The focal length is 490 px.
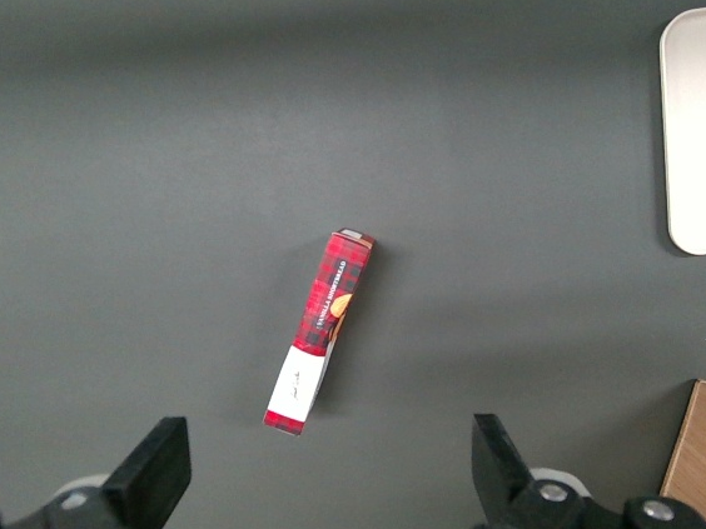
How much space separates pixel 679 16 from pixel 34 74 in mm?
711

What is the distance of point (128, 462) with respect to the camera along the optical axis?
4.57 inches

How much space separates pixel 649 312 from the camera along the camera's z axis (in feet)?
1.793

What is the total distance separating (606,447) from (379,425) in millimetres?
271

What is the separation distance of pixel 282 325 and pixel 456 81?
33.9 cm

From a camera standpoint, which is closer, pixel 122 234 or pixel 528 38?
pixel 528 38

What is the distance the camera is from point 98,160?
561 mm

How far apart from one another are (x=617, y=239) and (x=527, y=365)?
176 millimetres

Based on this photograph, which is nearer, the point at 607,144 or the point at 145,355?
the point at 607,144

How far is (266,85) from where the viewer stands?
0.541 m

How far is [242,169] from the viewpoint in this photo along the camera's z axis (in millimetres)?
553

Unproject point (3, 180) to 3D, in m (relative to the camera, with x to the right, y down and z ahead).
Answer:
(-0.408, -0.098, 0.570)

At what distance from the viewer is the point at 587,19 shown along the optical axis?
51.3 cm

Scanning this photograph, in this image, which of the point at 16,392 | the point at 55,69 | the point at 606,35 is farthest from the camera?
the point at 16,392

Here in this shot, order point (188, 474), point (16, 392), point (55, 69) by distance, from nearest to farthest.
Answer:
1. point (188, 474)
2. point (55, 69)
3. point (16, 392)

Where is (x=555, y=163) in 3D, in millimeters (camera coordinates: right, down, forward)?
(224, -113, 532)

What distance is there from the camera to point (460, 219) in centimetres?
54.5

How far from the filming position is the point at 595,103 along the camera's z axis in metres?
0.522

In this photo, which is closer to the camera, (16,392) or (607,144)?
(607,144)

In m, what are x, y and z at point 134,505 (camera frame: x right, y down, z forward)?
(-0.049, 0.054, 0.110)

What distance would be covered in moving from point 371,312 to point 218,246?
0.630 feet

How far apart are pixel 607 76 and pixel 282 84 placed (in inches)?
14.03

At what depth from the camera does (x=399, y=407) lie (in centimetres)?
57.6
